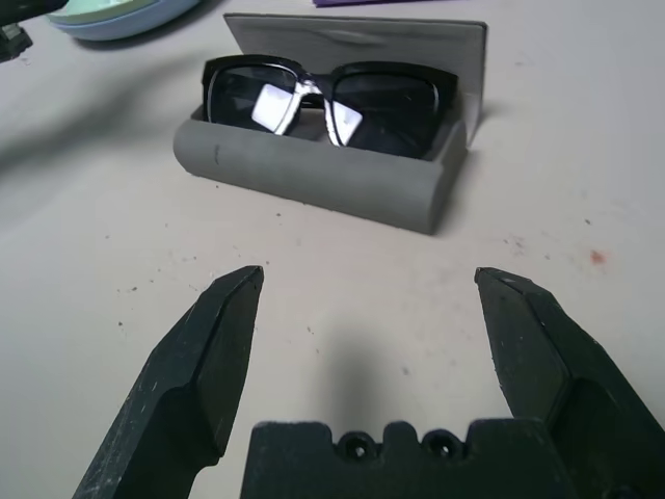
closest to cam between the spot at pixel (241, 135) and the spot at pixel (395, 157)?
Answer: The spot at pixel (395, 157)
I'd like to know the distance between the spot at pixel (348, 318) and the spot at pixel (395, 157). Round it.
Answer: 7 cm
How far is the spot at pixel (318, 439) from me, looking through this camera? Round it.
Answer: 6 cm
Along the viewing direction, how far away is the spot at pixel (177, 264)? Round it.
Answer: 20 cm
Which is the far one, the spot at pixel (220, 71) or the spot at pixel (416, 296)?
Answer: The spot at pixel (220, 71)
